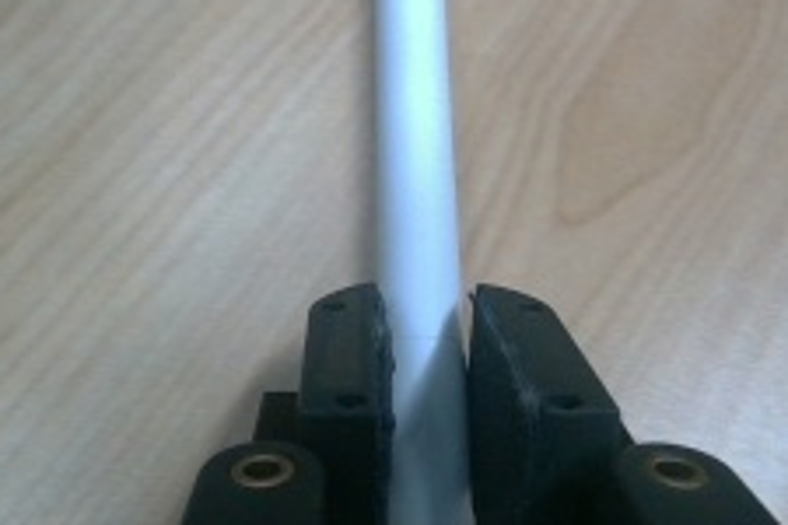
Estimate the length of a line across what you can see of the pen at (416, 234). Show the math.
Physical size ~ 1.1 cm
Endpoints: (377, 236), (458, 232)
Apparent size = sqrt((458 - 377)**2 + (236 - 232)**2) = 81 px
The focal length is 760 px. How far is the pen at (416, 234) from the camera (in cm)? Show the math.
Distance = focal length * physical size / apparent size = 760 * 1.1 / 81 = 10.3 cm
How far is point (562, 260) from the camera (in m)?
0.124
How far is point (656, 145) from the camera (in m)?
0.135
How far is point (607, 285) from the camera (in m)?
0.123
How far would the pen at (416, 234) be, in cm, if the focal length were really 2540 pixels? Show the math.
Distance = focal length * physical size / apparent size = 2540 * 1.1 / 81 = 34.5 cm
